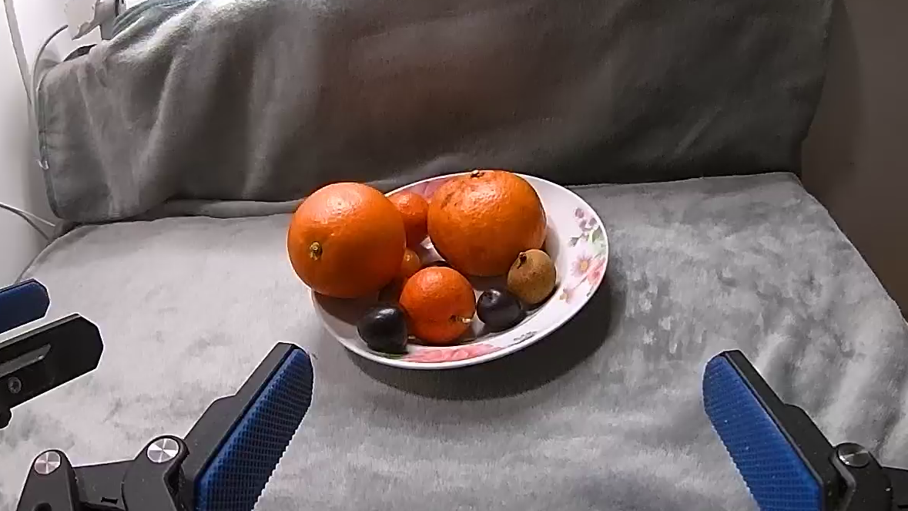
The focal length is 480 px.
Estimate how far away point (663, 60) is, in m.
0.330
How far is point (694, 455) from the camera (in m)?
0.176
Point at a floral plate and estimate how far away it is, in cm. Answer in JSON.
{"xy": [591, 270], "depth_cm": 25.6}
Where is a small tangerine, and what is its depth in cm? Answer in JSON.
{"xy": [437, 304], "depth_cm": 23.8}
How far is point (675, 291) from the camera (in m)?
0.270
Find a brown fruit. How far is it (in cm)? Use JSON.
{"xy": [531, 275], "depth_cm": 25.6}
